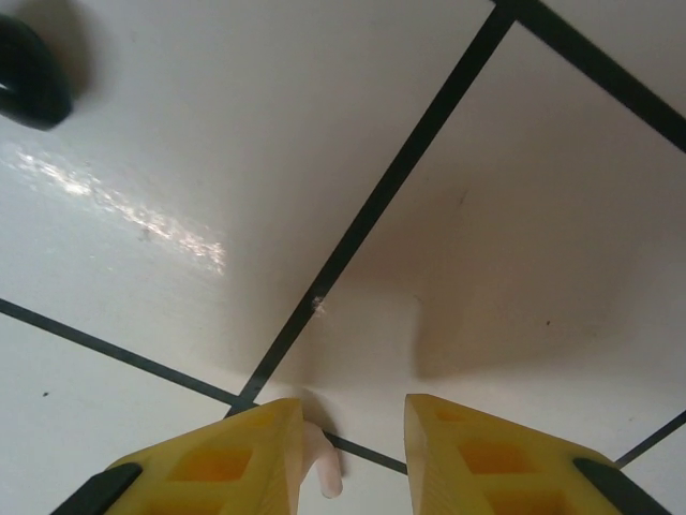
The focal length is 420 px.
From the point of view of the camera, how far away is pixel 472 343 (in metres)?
0.10

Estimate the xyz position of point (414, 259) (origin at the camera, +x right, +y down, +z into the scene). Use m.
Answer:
(0.015, -0.001, 0.086)

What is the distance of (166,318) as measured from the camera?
0.305 feet

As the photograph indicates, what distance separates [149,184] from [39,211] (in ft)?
0.08

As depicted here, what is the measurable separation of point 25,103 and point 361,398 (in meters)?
0.09

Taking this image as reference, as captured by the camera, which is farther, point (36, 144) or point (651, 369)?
point (651, 369)

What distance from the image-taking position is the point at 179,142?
0.245 feet

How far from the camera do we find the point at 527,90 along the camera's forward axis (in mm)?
71

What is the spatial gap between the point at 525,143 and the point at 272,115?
0.04 m

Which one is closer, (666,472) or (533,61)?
(533,61)

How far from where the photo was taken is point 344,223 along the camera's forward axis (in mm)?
82

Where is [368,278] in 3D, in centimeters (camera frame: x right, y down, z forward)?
(0.5, 0.3, 8.8)

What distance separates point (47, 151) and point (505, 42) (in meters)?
0.08

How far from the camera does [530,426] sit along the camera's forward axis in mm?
110

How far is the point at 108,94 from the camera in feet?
0.23

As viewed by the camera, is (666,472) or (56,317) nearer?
(56,317)

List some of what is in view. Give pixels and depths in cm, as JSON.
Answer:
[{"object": "pale earbud", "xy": [319, 462], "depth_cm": 10.9}]

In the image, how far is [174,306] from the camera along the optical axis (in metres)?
0.09
